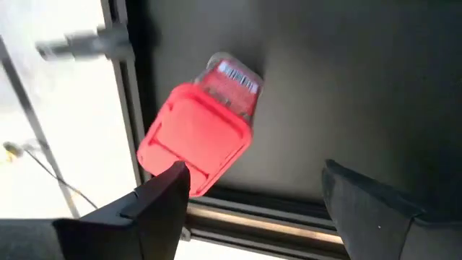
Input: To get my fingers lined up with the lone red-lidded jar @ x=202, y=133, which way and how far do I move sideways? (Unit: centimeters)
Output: Left 2.6 cm
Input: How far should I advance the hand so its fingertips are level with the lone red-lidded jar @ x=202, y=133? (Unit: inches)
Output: 0.6 in
